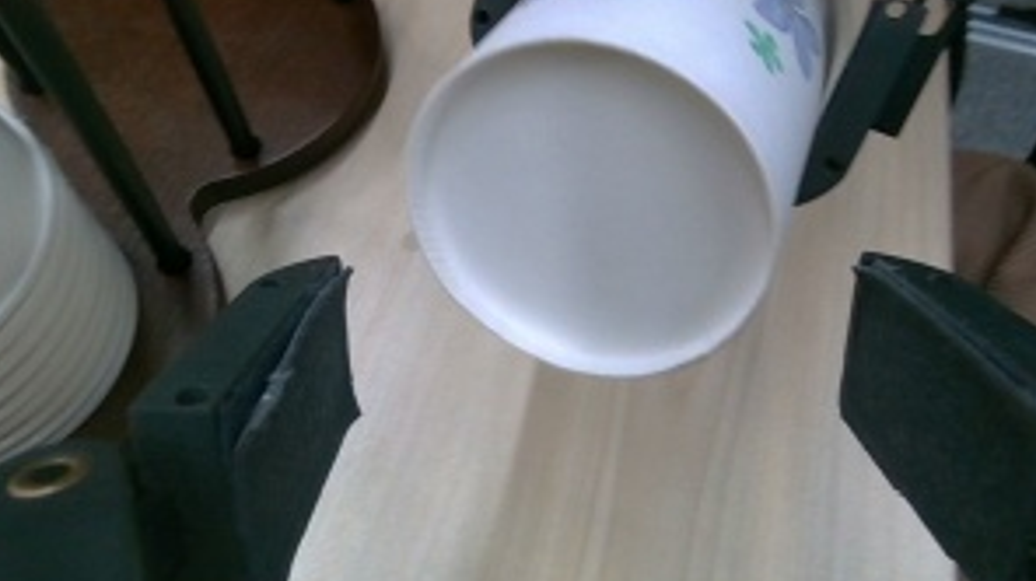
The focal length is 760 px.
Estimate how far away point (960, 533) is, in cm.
7.7
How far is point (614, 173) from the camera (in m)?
0.102
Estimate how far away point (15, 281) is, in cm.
13.3
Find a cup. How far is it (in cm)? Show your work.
Location: (614, 127)
Opposite edges: (524, 5), (782, 241)
Size in pixels = sqrt((782 - 524)^2 + (241 - 5)^2) = 350 px
Physical size ≈ 4.7 cm
Distance from the camera = focal length * physical size / size in pixels = 760 * 4.7 / 350 = 10.2 cm
